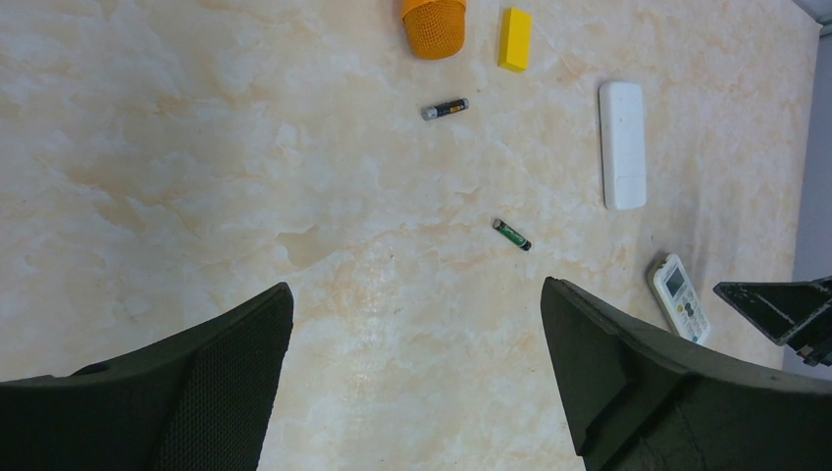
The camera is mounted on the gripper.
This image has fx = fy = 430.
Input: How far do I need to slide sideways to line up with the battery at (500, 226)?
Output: 2.7 inches to the right, roughly.
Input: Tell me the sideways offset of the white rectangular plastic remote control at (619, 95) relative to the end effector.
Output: 8.0 inches to the right or so.
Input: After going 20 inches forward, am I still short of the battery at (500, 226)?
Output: no
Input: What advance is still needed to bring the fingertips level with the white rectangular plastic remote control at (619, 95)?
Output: Around 12.3 inches forward.
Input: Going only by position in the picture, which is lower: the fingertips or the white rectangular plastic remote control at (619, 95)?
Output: The fingertips are lower in the picture.
